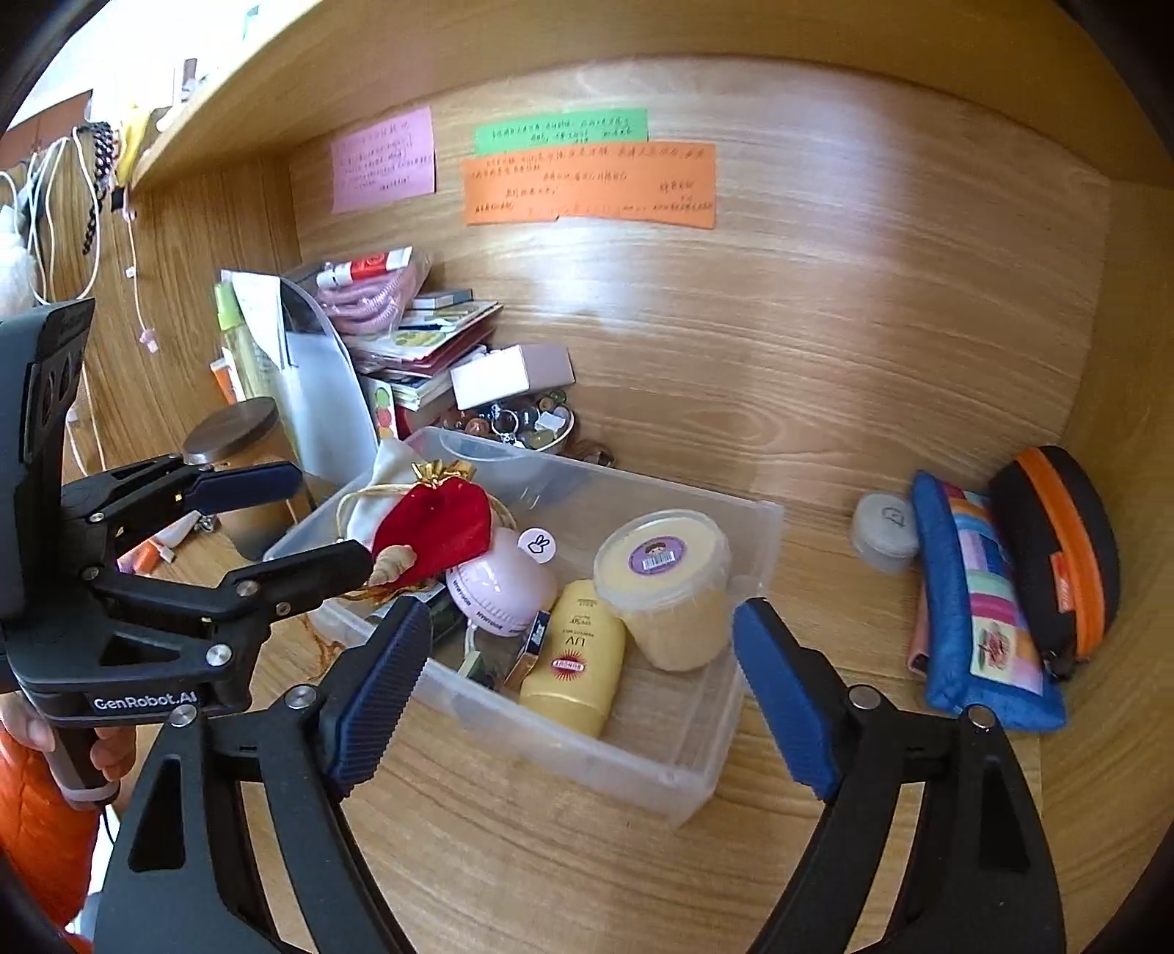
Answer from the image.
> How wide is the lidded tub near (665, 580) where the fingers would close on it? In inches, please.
Approx. 2.4 inches
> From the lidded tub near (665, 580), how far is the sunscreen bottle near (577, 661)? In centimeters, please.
Approx. 6.2 centimeters
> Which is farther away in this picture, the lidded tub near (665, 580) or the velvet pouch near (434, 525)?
The velvet pouch
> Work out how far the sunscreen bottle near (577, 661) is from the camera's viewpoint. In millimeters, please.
Approx. 217 millimeters
